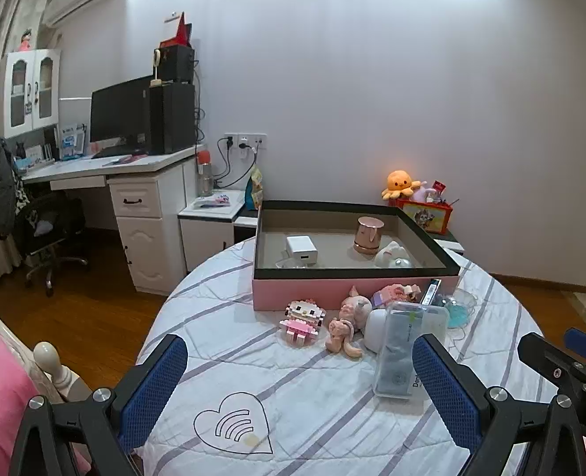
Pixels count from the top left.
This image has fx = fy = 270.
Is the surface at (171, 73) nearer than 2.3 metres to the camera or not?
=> yes
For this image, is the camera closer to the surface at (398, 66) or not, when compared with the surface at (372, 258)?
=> no
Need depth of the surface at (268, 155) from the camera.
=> 1.50 metres
